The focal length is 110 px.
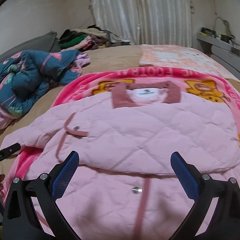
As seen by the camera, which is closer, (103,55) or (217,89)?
(217,89)

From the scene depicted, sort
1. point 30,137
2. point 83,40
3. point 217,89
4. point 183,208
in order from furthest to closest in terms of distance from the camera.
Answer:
point 83,40 → point 217,89 → point 30,137 → point 183,208

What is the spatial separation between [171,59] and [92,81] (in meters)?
0.612

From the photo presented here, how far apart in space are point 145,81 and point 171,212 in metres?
0.482

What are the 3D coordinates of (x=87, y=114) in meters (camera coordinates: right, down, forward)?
(-0.093, -0.017, 0.314)

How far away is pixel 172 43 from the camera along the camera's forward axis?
192.6cm

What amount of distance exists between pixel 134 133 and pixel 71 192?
0.577ft

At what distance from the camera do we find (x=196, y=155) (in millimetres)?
169

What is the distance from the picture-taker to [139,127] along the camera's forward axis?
233 millimetres

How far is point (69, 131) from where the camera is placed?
0.258 m

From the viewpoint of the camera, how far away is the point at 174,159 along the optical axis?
9.6 centimetres

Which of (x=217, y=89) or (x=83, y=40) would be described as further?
(x=83, y=40)

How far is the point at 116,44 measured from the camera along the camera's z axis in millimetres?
1941

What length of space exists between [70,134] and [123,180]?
163mm

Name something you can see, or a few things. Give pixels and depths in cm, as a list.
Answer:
- pale pink quilted jacket [144, 133]: 22.0 cm
- snap [76, 129]: 26.0 cm

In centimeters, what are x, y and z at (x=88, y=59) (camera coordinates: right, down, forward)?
(-27.9, -52.8, 87.0)

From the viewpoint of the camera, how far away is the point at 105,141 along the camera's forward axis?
221 mm

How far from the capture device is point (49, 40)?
1.251 meters
